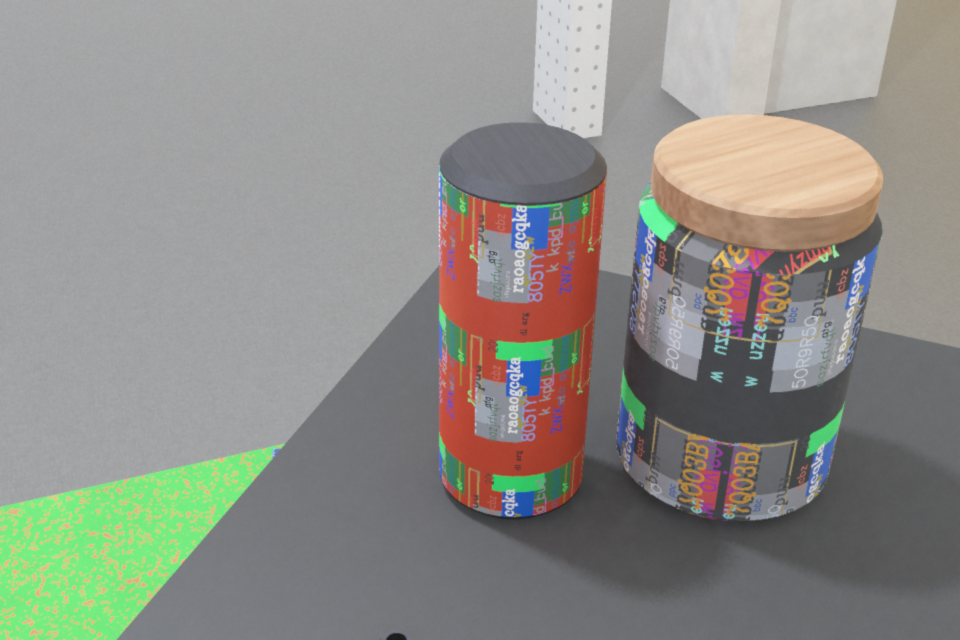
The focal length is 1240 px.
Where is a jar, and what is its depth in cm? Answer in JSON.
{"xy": [745, 313], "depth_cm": 39.1}
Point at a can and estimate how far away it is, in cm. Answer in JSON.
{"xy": [517, 314], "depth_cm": 39.2}
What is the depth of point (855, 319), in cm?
40.8
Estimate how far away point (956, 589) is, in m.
0.420
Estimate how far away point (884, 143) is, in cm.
296.0
